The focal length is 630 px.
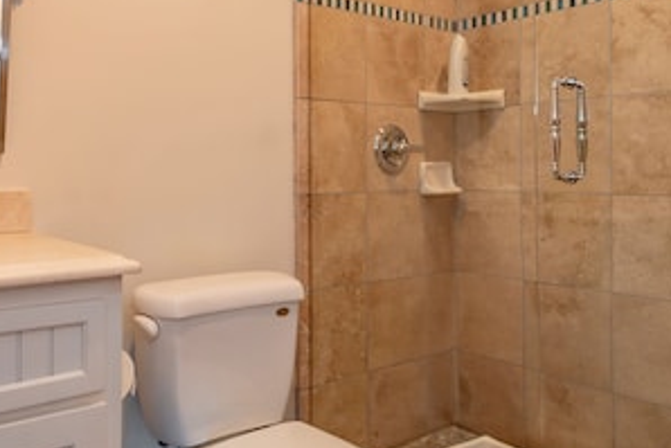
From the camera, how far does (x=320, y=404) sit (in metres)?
1.96

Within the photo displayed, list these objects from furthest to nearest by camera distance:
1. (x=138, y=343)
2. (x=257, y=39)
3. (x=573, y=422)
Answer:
1. (x=573, y=422)
2. (x=257, y=39)
3. (x=138, y=343)

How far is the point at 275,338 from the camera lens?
1.59 metres

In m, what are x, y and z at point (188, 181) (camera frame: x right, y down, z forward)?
(-0.41, -0.12, 1.67)

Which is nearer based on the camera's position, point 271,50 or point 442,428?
point 271,50

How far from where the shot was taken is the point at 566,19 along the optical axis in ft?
6.89

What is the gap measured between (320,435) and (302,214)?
66 cm

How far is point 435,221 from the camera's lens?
232 centimetres

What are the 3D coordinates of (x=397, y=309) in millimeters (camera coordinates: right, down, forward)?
(192, 288, 2196)

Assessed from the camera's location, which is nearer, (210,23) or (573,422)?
(210,23)

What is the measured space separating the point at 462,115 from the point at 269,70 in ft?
2.71

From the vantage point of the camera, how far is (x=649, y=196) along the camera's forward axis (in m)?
1.97

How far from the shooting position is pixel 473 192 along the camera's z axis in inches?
91.7

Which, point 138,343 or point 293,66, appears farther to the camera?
point 293,66

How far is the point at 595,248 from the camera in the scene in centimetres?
209

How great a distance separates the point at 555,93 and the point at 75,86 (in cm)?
150

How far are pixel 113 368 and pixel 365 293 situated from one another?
116cm

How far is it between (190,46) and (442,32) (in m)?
1.03

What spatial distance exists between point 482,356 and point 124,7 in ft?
5.52

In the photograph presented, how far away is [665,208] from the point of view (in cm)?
194

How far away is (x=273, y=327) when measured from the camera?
5.19 feet

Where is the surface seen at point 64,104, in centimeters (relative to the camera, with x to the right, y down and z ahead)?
(-66, -29, 143)

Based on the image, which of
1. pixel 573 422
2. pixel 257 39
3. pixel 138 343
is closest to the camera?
pixel 138 343
